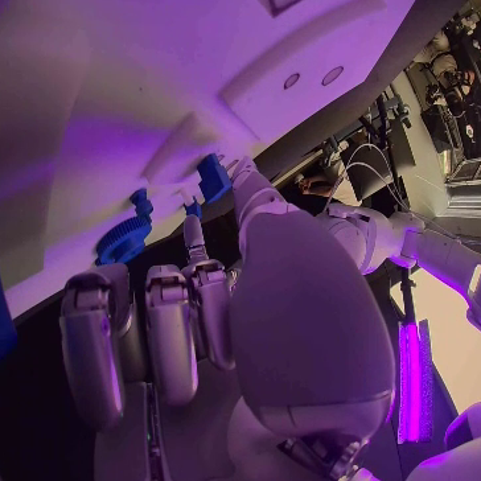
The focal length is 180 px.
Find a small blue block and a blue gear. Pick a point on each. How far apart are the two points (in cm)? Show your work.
Small blue block: at (213, 177), depth: about 13.3 cm
Blue gear: at (122, 238), depth: about 14.3 cm
Difference across the image: about 9.6 cm
Depth difference = 14.3 - 13.3 = 1.0 cm
Straight-line distance = sqrt(difference across the image^2 + depth difference^2) = sqrt(9.6^2 + 1.0^2) = 9.7 cm
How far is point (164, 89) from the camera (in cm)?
6.2
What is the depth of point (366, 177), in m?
1.11
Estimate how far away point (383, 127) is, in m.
0.56
